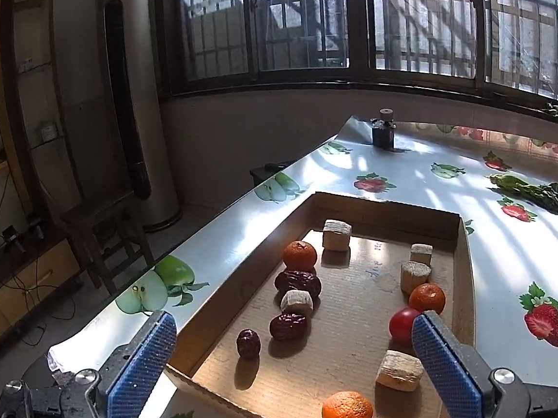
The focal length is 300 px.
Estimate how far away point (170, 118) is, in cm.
184.2
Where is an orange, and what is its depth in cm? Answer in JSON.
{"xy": [348, 413], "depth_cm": 15.4}
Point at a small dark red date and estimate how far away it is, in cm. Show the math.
Pixel: (289, 325)
Edge pixels: (269, 326), (307, 326)
Size in pixels = 307 - 269 = 38 px
Real size ≈ 3.1 cm
Distance = focal length * real size / size in pixels = 300 * 3.1 / 38 = 24.5 cm
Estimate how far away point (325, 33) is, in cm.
135.5
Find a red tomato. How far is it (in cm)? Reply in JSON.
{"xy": [402, 321], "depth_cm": 21.5}
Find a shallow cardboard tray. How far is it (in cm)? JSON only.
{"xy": [281, 391], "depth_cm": 19.6}
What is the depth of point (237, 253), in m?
0.350
